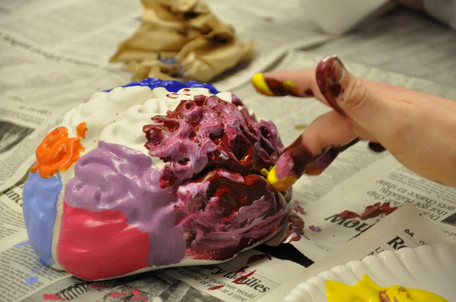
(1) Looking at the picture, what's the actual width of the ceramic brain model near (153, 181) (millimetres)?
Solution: Probably around 116 mm.
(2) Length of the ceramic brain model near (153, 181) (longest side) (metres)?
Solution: I'd put the ceramic brain model near (153, 181) at 0.165 m.
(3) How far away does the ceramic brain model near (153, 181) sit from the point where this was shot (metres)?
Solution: About 0.531 m from the camera.
